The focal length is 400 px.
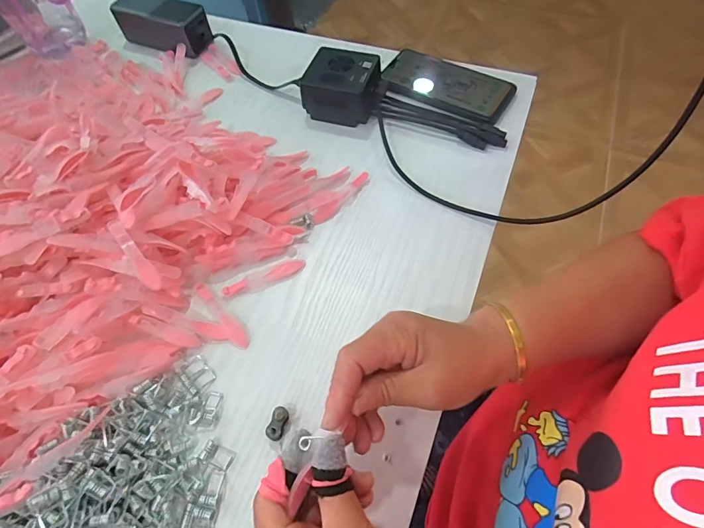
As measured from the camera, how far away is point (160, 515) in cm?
27.7

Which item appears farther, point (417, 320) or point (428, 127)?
point (428, 127)

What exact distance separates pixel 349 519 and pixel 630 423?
165 mm

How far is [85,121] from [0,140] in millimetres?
83

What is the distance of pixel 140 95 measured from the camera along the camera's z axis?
0.530m

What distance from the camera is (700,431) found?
0.199 metres

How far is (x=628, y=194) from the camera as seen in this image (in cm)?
140.9

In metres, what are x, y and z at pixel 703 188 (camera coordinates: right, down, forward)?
(1.256, -0.269, 1.446)

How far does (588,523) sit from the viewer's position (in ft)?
0.733

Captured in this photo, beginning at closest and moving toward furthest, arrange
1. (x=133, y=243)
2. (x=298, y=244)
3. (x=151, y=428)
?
(x=151, y=428), (x=133, y=243), (x=298, y=244)

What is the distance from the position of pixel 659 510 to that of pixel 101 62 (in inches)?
28.30

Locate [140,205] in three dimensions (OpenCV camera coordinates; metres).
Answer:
(-0.194, -0.054, 0.372)

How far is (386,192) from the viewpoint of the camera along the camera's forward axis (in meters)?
0.429

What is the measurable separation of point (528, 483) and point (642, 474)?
0.101 m

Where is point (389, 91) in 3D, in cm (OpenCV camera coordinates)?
(4.6, -21.3, 49.8)

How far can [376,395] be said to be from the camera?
248mm

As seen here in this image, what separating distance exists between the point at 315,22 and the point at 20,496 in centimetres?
211.4

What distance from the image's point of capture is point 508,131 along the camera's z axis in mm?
456

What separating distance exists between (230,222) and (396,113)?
0.240 m

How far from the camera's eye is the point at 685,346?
0.756ft

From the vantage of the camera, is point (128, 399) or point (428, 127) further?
point (428, 127)

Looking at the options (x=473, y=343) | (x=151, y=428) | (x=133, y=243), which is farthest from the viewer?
(x=133, y=243)

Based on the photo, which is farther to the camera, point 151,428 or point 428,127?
point 428,127
